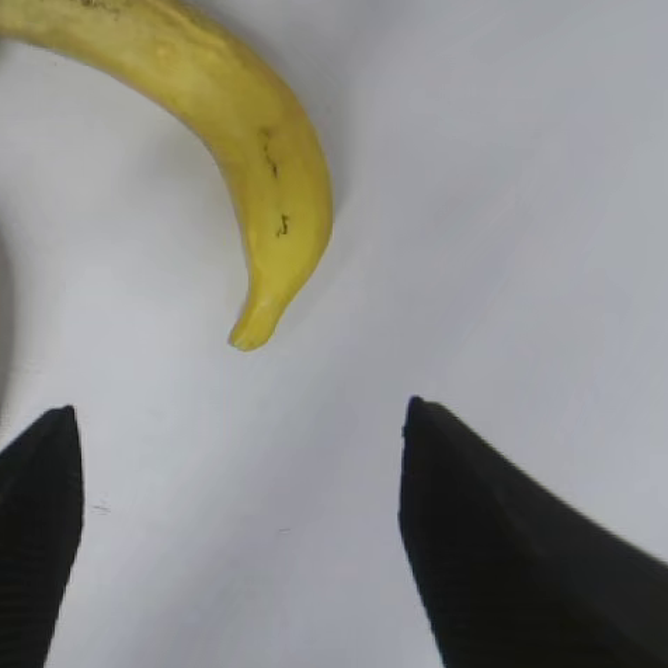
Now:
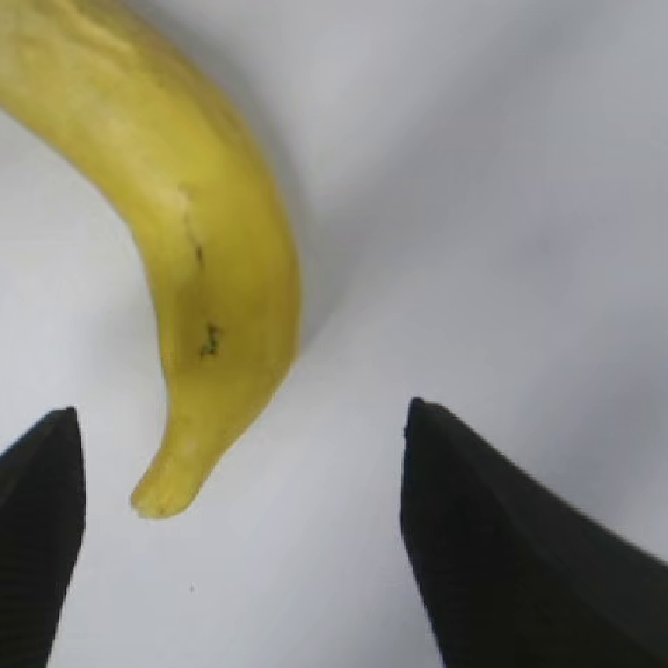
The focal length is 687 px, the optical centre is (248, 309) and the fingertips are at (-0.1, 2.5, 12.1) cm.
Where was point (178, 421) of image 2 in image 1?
[260, 281]
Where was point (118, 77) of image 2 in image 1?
[219, 63]
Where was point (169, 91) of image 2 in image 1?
[249, 70]
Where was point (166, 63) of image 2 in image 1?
[245, 53]
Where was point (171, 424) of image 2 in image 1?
[255, 285]
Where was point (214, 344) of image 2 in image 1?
[286, 227]
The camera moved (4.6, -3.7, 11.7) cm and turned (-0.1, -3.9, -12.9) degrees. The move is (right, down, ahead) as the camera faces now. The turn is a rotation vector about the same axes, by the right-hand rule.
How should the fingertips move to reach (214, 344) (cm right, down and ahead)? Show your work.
Same point in image 1: (286, 227)
Lens distortion: small
With the camera's turn undone = (286, 227) rotated by (0.1, 3.9, 12.9) degrees = (350, 241)
Shift in x = 350 - 214 = 136 px
Pixels from centre = 350 - 248 = 102 px
Depth = (focal length * move right - pixels from centre * move ahead) / shift = (687 * 4.6 - 102 * 11.7) / 136 = (3160.2 - 1193.4) / 136 = 1966.8 / 136 = 14.5 cm
Right of the camera = (x - centre x) * depth / focal length = (214 - 248) * 14.5 / 687 = -0.7 cm
Down from the camera = (y - centre y) * depth / focal length = (344 - 309) * 14.5 / 687 = 0.7 cm
From the fingertips = (right, down, depth) - fingertips = (-0.7, 0.7, 14.5) - (-0.1, 2.5, 12.1) = (-0.6, -1.8, 2.4) cm
Between the fingers? no
